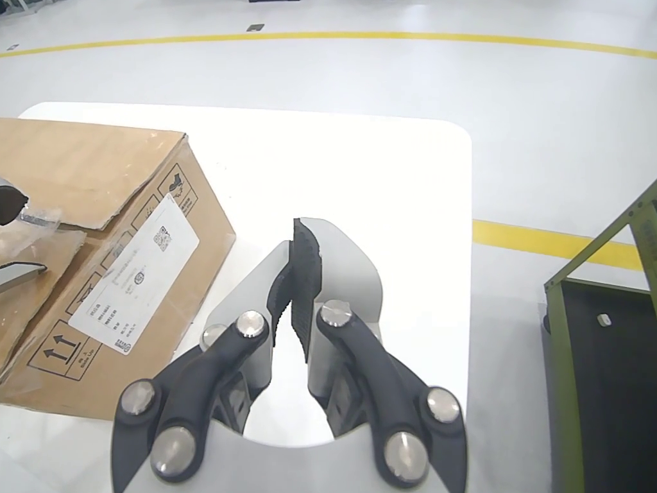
the olive-green cart depth from viewpoint:
732 mm
the white label tip-to-tip length:
128 mm
the olive-green cart at [603, 301] to the white label at [145, 275] straight line:
1028 mm
